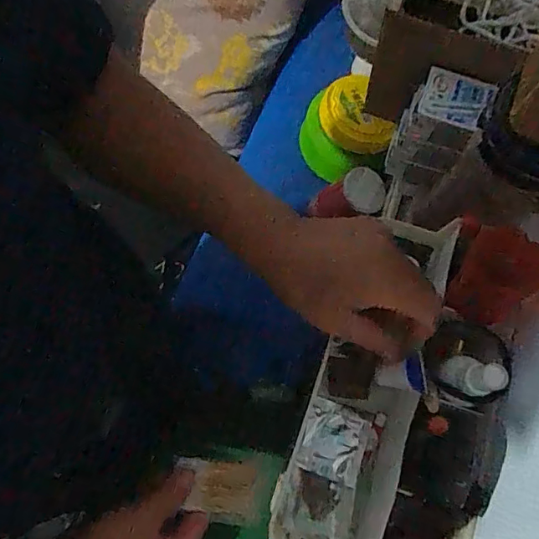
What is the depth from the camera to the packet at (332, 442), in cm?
43.6
